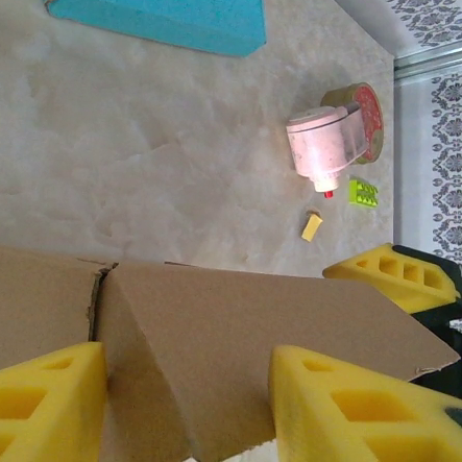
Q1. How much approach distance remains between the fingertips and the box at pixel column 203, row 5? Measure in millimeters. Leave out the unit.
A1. 281

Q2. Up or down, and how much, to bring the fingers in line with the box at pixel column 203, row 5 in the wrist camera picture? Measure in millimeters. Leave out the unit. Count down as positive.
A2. -79

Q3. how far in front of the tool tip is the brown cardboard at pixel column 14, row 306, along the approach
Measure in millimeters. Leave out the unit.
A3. 43

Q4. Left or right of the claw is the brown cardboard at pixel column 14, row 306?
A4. left

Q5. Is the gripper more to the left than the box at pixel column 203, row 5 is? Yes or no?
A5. yes

